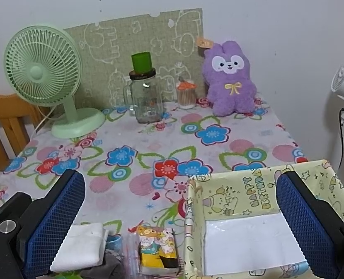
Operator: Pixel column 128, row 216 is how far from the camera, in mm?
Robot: approx. 416 mm
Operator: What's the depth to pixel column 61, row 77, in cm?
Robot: approx. 56.6 cm
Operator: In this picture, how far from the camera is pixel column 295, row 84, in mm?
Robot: approx. 788 mm
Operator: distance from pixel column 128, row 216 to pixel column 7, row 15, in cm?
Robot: approx. 76.7 cm
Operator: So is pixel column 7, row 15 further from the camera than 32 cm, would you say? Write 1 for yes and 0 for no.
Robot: 1
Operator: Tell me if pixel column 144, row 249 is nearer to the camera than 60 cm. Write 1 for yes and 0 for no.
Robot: 1
